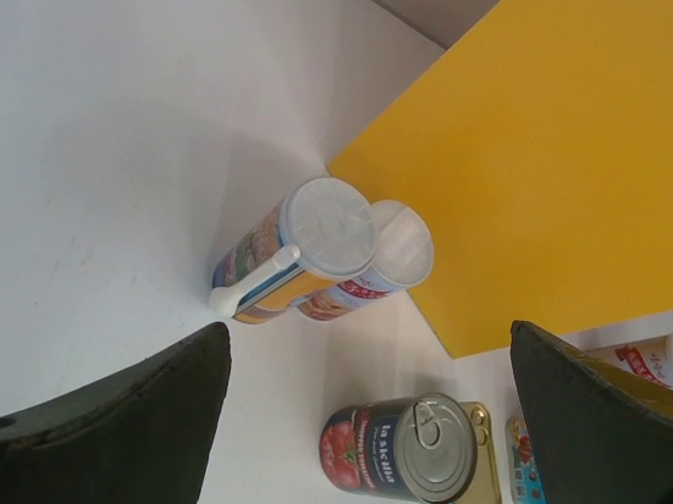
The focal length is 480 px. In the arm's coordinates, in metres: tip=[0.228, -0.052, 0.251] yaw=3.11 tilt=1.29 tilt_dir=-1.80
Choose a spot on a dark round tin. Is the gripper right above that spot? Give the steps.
Dark round tin: pixel (401, 449)
Where the gripper would land: (182, 401)
Offset right in the image ≈ 0.120 m
Offset up in the image ≈ -0.034 m
Image right, in the arm's axes = (cos(yaw), sin(yaw)) = (cos(3.11), sin(3.11)) = (-1.000, 0.032)
Image up, in the arm's axes = (-sin(yaw), cos(yaw)) = (-0.032, -1.000)
Move = offset right · image right + offset up · image up = 0.120 · (-1.000, 0.032) + (-0.034) · (-0.032, -1.000) = (-0.119, 0.038) m
Goal = tip + move = (0.228, -0.052) + (-0.119, 0.038) = (0.109, -0.014) m
Distance to move = √((-0.119)² + 0.038²) = 0.125 m
Lined up (within 0.02 m)? 0.125 ≥ 0.02, so no
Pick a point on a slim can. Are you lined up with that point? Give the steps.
Slim can: pixel (316, 239)
Where the gripper would land: (182, 401)
Offset right in the image ≈ 0.033 m
Offset up in the image ≈ 0.080 m
Image right, in the arm's axes = (cos(yaw), sin(yaw)) = (cos(3.11), sin(3.11)) = (-1.000, 0.032)
Image up, in the arm's axes = (-sin(yaw), cos(yaw)) = (-0.032, -1.000)
Move = offset right · image right + offset up · image up = 0.033 · (-1.000, 0.032) + 0.080 · (-0.032, -1.000) = (-0.036, -0.079) m
Goal = tip + move = (0.228, -0.052) + (-0.036, -0.079) = (0.192, -0.131) m
Distance to move = √((-0.036)² + (-0.079)²) = 0.087 m
Lined up (within 0.02 m)? 0.087 ≥ 0.02, so no
